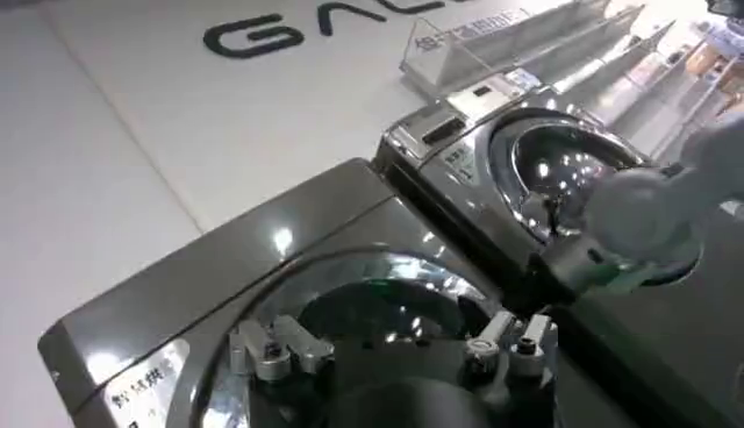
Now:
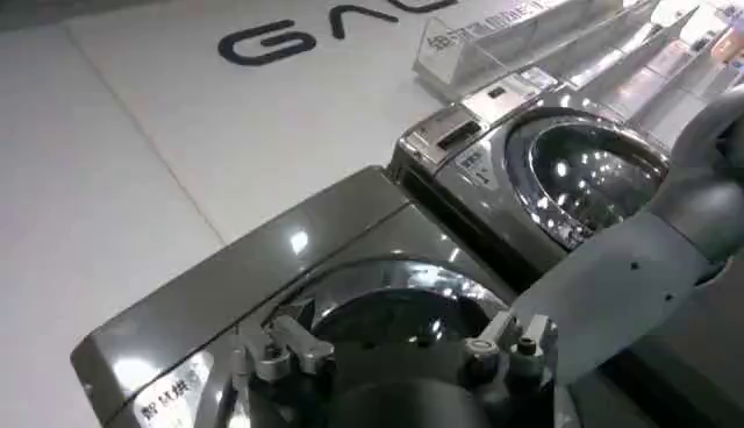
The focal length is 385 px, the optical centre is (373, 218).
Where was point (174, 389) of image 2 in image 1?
[148, 377]
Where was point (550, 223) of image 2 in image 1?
[532, 222]
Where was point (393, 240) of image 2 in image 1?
[375, 232]
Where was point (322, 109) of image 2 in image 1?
[308, 105]
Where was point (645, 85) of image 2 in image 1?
[624, 93]
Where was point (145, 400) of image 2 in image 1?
[117, 389]
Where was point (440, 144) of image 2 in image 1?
[424, 139]
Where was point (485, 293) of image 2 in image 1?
[468, 287]
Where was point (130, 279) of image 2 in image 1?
[105, 271]
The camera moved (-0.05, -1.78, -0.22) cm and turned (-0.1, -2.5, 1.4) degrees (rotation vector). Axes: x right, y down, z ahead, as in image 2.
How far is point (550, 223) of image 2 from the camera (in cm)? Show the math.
In image 1: (532, 222)
Lens distortion: small
Corrected for the turn = (532, 222) rotated by (0.1, 2.5, -1.4) degrees = (552, 217)
Disparity in y = 217 - 223 = -6 px, too small to triangulate
Depth ~ 83.7 cm
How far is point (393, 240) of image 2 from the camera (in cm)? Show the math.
In image 1: (375, 232)
Lens distortion: small
Corrected for the turn = (375, 232) rotated by (0.1, 2.5, -1.4) degrees = (392, 231)
Disparity in y = 231 - 240 = -9 px, too small to triangulate
Depth ~ 76.4 cm
